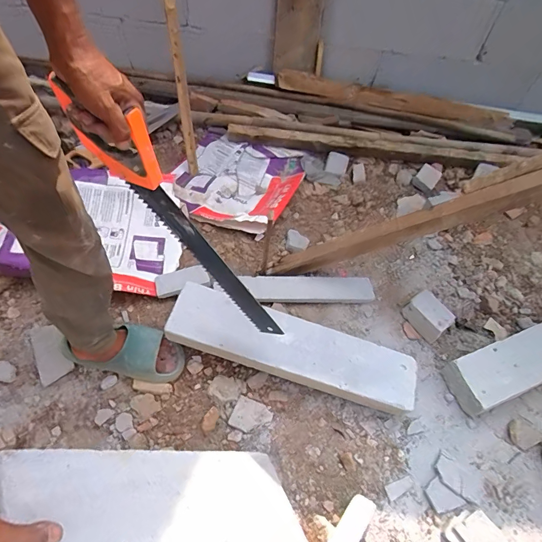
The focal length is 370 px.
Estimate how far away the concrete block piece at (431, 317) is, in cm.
102.9
